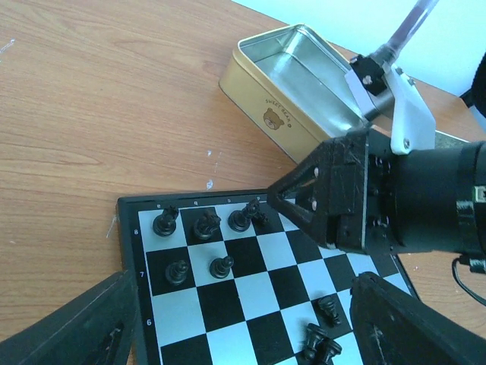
pointing at the gold tin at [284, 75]: required horizontal and vertical move
Tell me briefly.
=> Shift 6.0 centimetres right and 3.2 centimetres up.
Which side of the fingers is the black pawn at [220, 266] on, and how far over? Tell me briefly.
=> Roughly 1.7 centimetres left.
Horizontal and vertical move so the jaws point at the board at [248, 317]? Tell me briefly.
=> 0.4 centimetres right and 11.2 centimetres down.
